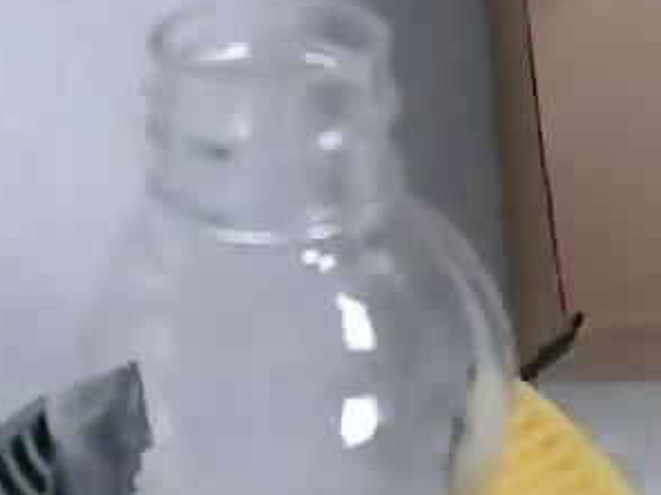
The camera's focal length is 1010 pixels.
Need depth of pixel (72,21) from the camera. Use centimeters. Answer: 26.9 centimeters.
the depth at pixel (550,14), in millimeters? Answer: 269 millimeters.
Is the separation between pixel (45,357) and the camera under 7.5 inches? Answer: No.
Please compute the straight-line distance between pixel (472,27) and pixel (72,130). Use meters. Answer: 0.109 meters.
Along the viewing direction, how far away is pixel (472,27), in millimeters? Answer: 270 millimeters.
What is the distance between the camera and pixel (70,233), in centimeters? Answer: 25.2 centimeters.
